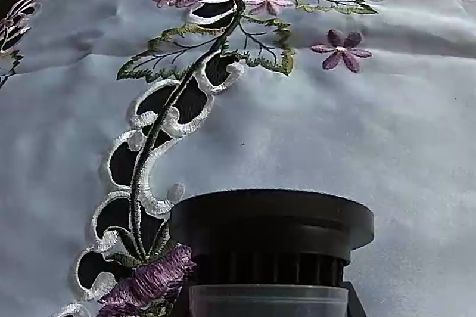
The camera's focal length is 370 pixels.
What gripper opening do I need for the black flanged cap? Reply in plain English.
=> I'd put it at 1.5 cm.
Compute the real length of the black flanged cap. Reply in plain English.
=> 5.4 cm or so.
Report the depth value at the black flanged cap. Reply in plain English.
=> Looks like 8.7 cm.
